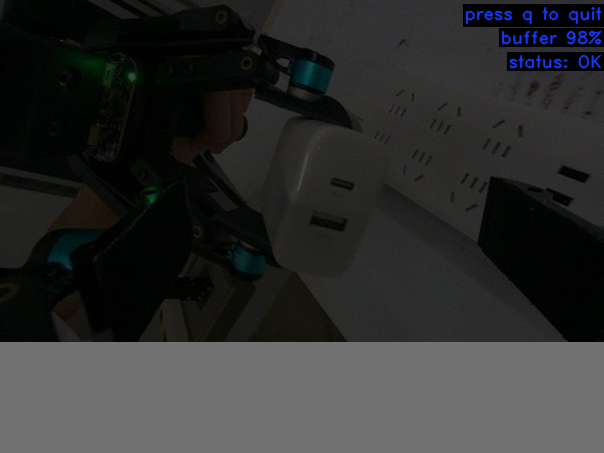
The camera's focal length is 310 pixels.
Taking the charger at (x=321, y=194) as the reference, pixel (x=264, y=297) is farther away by 151 cm.
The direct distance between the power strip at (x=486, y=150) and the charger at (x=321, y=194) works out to 16 cm.
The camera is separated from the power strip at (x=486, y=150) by 19 cm.
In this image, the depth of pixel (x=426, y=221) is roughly 24 cm.
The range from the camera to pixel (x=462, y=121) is 21 cm.
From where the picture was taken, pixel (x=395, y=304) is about 24 cm away.
